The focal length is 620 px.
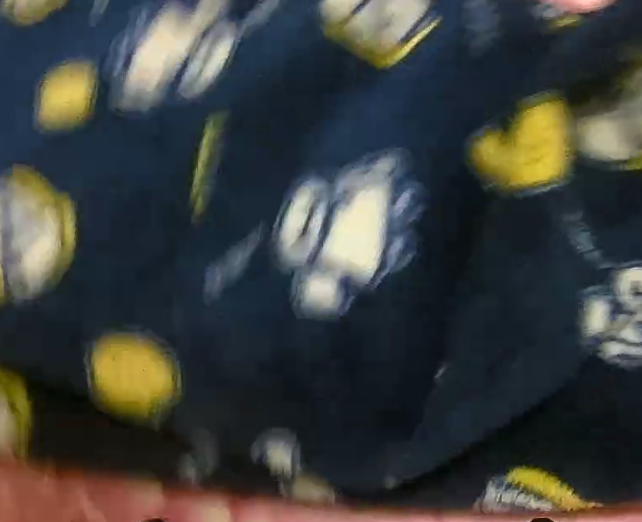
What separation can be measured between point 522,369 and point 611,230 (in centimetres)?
6.7

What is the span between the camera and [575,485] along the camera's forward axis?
0.620 feet

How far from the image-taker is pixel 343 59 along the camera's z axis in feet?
0.87

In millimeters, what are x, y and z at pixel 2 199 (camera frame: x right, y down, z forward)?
(-134, -31, 241)

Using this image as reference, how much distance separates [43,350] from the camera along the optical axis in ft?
0.68

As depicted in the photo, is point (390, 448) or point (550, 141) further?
point (550, 141)

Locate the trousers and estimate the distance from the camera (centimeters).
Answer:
(267, 201), 23.2 centimeters

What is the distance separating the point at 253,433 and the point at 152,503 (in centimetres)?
4.4

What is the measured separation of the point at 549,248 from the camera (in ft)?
0.69

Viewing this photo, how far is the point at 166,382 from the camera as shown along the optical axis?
0.20 m

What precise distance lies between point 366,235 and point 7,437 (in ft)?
0.49

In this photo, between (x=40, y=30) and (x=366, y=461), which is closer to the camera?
(x=366, y=461)

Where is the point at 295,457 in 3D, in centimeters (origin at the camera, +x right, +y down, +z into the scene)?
(-0.8, 6.3, 19.3)

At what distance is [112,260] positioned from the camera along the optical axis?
8.82 inches

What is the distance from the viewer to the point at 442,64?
25.9 cm

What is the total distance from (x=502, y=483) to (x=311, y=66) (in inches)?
7.26

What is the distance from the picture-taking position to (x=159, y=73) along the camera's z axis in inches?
10.54

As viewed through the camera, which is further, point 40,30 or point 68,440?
point 40,30
